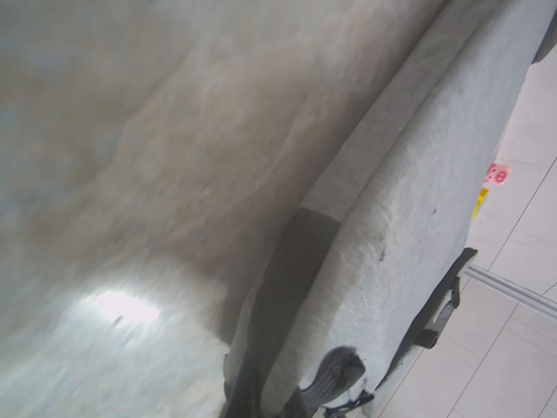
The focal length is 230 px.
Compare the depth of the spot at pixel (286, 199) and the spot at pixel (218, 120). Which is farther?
spot at pixel (286, 199)
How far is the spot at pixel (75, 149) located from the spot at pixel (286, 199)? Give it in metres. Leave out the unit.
0.082
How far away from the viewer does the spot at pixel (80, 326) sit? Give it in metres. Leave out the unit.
0.075
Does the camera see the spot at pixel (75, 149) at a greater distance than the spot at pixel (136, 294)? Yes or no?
no
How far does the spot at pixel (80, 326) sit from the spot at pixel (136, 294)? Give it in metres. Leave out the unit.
0.018
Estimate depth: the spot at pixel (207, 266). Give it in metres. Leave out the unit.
0.101
